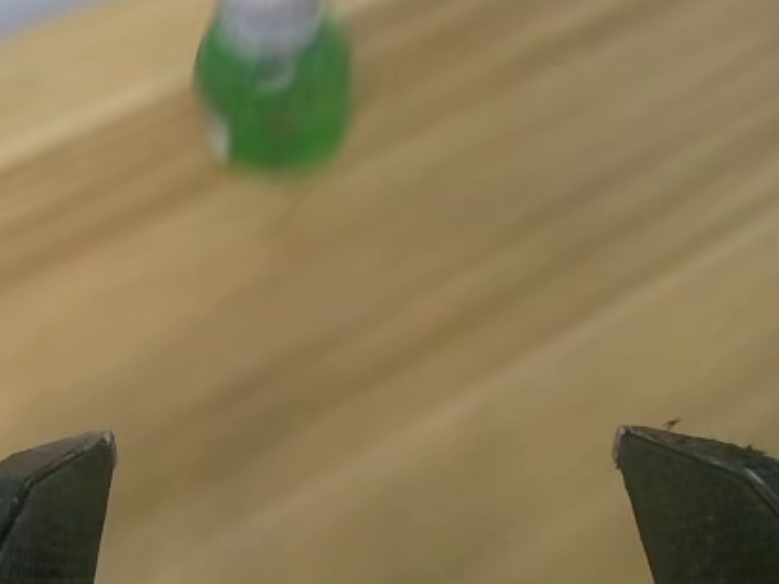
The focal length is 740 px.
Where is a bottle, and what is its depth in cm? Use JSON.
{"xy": [274, 57], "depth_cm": 18.9}
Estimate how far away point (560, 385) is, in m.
0.190
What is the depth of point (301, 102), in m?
0.202
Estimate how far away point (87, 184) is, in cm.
22.8
